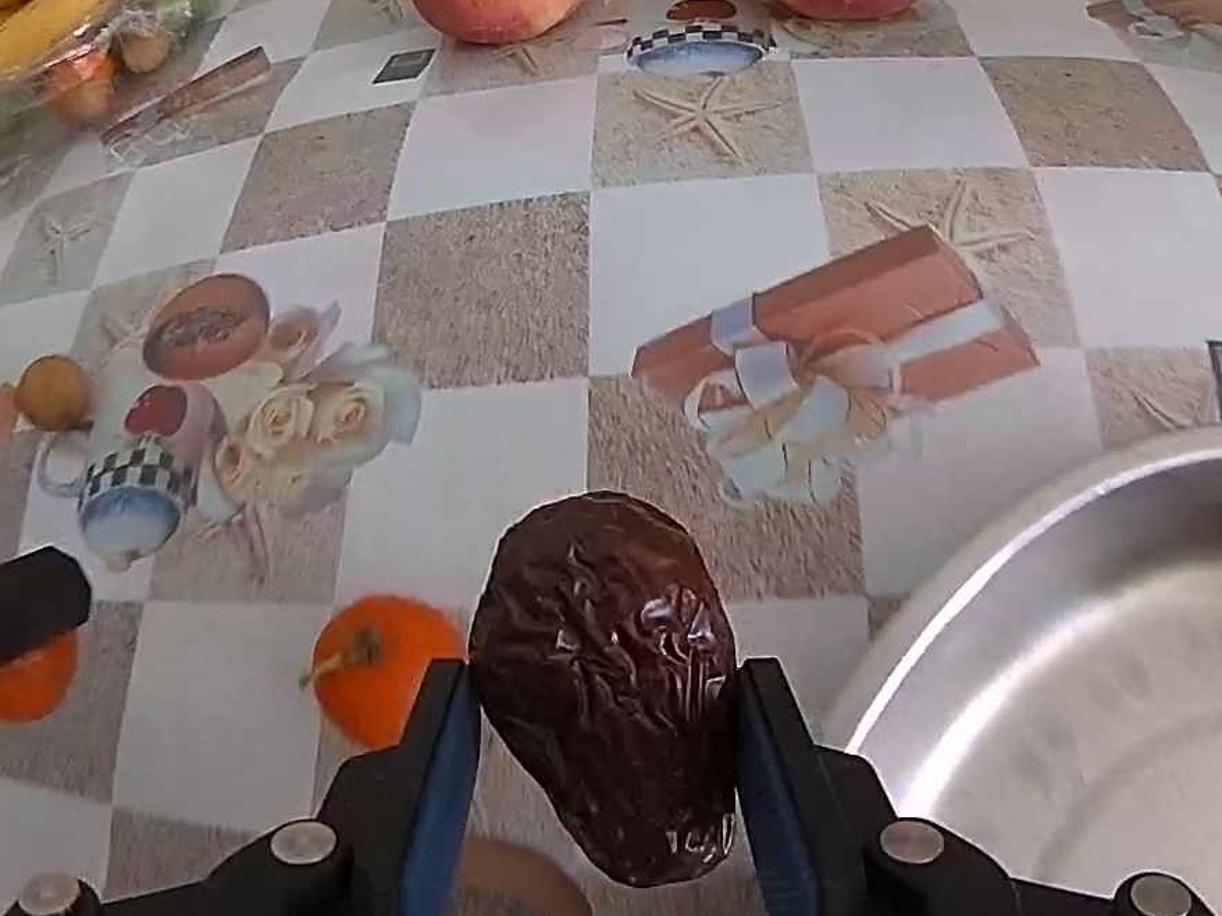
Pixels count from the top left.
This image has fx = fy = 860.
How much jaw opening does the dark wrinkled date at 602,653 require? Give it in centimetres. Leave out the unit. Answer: 3.3
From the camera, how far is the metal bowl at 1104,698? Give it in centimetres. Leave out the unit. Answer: 16.8
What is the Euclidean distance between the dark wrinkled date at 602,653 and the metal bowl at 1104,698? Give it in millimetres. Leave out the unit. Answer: 139
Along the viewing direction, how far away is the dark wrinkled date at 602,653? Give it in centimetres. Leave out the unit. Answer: 10.2
